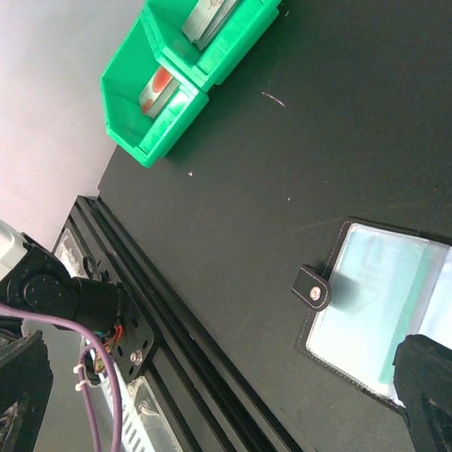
Is the separation between the green bin at pixel column 147, row 138 and the tool tip below 60 centimetres? Return JSON.
Answer:
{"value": true}
